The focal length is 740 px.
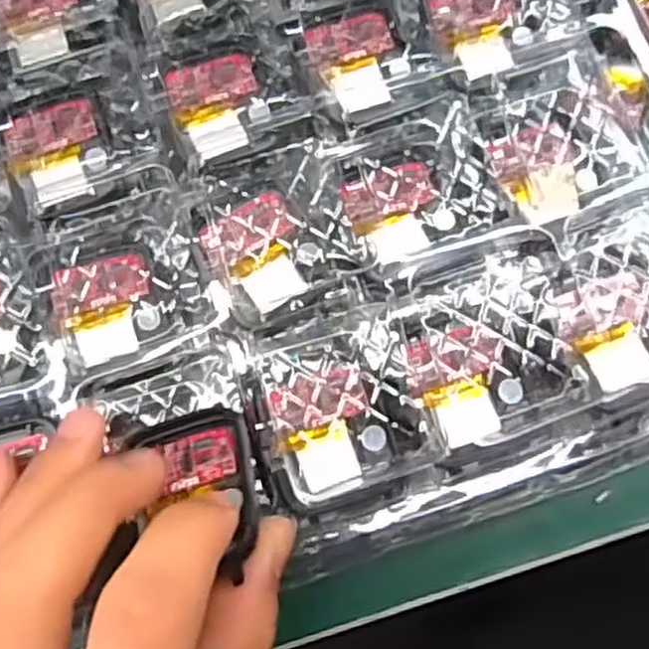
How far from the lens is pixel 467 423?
0.759 feet

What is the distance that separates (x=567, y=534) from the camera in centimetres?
27.2

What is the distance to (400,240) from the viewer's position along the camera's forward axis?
0.239m

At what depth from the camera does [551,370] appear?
0.227m

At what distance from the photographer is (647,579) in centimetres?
40.0

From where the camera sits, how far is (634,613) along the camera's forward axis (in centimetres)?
39.6

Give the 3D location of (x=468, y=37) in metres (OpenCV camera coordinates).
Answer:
(0.050, -0.100, 0.252)

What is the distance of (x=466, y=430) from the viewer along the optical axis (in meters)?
0.231

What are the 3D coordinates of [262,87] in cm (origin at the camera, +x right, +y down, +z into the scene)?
(-2.1, -8.2, 24.7)

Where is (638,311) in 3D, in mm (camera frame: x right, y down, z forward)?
(94, -5, 229)

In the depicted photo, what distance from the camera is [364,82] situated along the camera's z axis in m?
0.251

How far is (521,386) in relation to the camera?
9.00 inches
